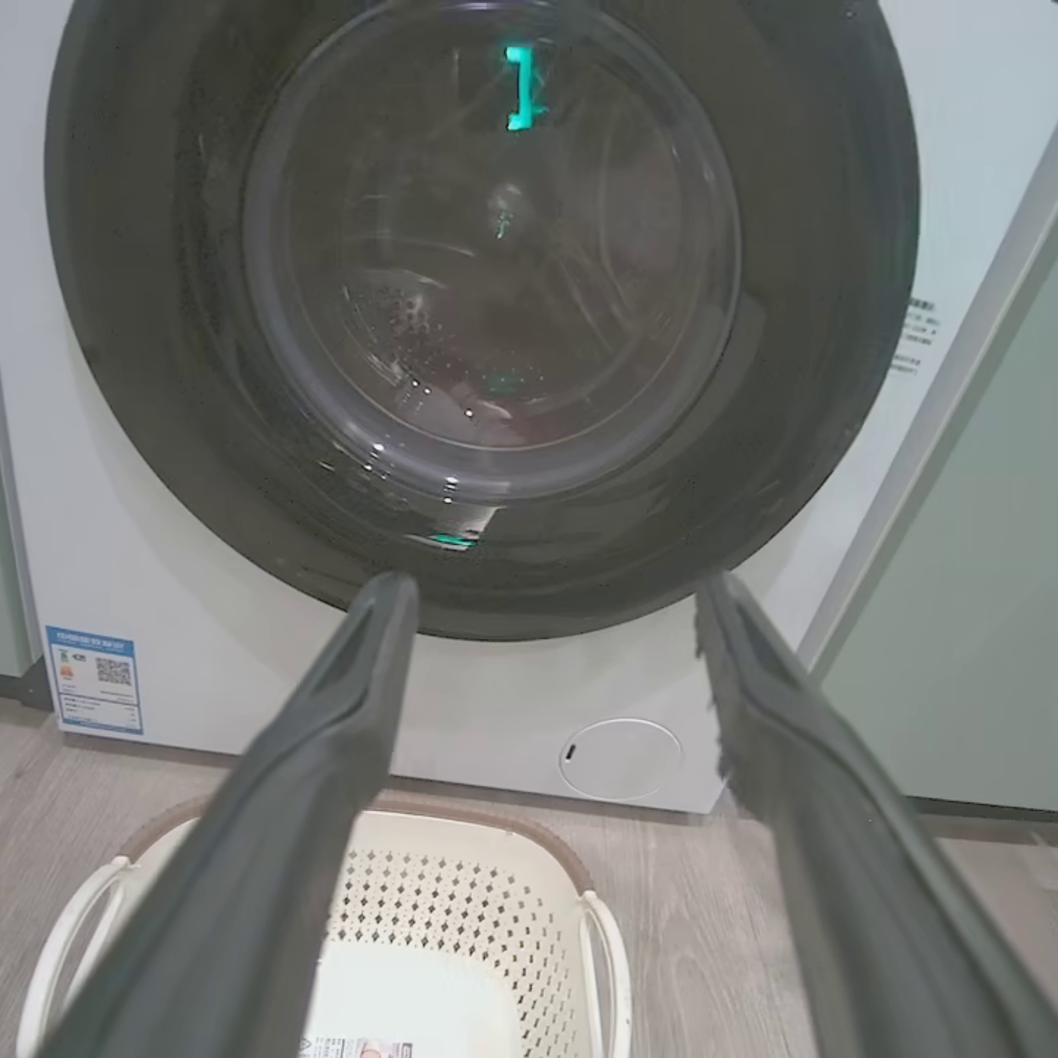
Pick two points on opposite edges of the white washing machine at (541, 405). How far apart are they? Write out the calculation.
Real size ~ 60.9 cm
Edge pixels: (3, 405), (917, 405)
Size in the image = 917 - 3 = 914 px
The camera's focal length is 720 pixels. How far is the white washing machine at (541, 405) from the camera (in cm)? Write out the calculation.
Depth = focal length * real size / size in the image = 720 * 60.9 / 914 = 48.0 cm
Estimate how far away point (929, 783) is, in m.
0.708
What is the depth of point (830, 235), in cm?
41.0
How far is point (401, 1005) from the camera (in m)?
0.508
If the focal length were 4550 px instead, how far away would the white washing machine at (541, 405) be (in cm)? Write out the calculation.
Depth = focal length * real size / size in the image = 4550 * 60.9 / 914 = 303.2 cm
